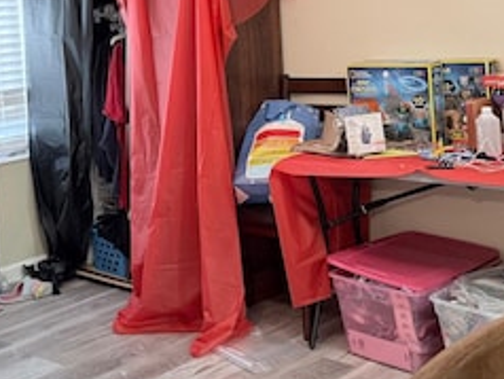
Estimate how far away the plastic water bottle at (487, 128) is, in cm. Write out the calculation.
Edges: (487, 104), (489, 158)
Real size: about 19.6 cm
Size in the image = sqrt((489 - 487)^2 + (158 - 104)^2) = 54 px
Focal length: about 890 px
Depth = focal length * real size / size in the image = 890 * 19.6 / 54 = 323.0 cm
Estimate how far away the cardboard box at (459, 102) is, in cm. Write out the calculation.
Edges: (469, 58), (469, 149)
Real size: about 35.3 cm
Size in the image = 149 - 58 = 91 px
Depth = focal length * real size / size in the image = 890 * 35.3 / 91 = 345.2 cm
